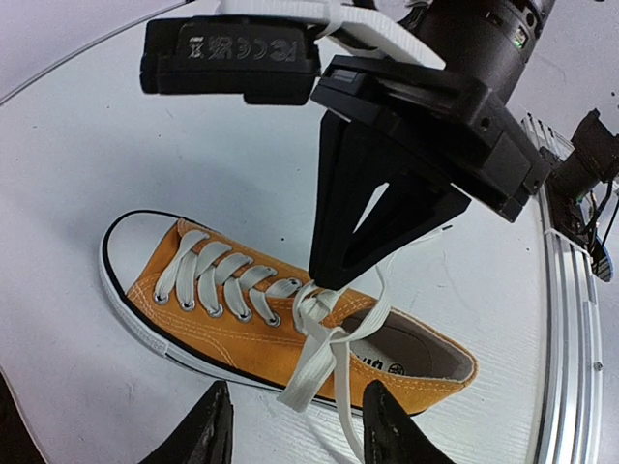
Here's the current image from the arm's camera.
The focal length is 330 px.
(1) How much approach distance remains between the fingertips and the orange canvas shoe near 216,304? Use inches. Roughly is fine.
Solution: 3 in more.
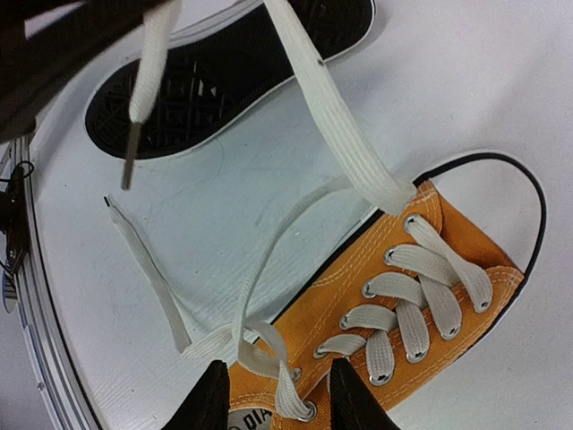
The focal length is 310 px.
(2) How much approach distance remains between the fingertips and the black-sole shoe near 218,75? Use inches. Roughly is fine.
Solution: 6 in more.
